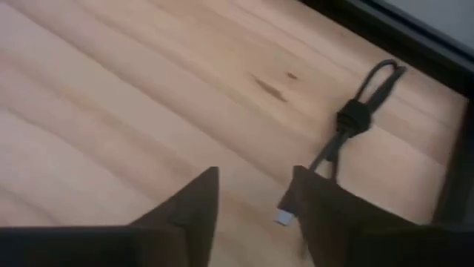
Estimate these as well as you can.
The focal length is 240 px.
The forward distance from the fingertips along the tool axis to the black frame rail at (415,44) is 9.4 centimetres.
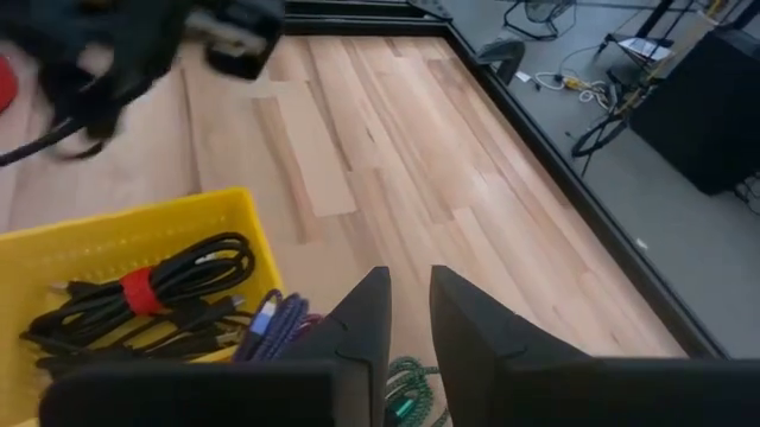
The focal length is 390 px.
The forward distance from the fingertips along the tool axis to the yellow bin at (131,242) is 13.6 centimetres.
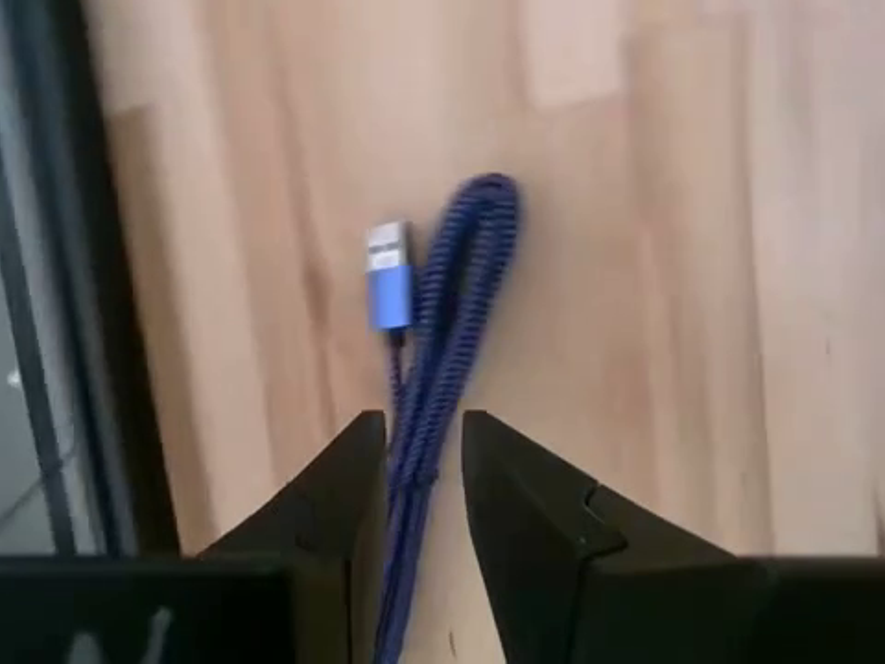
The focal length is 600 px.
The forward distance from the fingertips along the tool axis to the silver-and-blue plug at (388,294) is 5.3 centimetres.
